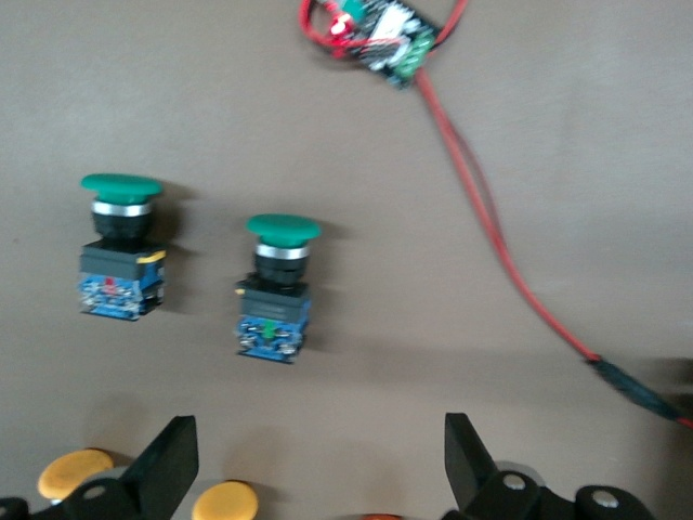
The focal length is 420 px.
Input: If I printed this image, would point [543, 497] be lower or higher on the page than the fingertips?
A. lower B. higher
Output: A. lower
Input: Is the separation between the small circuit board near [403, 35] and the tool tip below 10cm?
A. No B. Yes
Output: A. No
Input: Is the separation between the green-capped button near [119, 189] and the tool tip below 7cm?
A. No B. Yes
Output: A. No
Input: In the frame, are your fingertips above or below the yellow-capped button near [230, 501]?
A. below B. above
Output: B. above
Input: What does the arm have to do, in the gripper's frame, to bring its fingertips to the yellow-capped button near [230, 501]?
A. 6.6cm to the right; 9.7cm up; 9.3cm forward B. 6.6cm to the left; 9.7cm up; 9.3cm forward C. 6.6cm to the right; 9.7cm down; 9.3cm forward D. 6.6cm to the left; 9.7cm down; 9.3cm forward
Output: D. 6.6cm to the left; 9.7cm down; 9.3cm forward
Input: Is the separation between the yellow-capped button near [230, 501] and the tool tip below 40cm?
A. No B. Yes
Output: B. Yes
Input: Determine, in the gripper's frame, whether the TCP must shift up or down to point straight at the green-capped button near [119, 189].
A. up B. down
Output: A. up
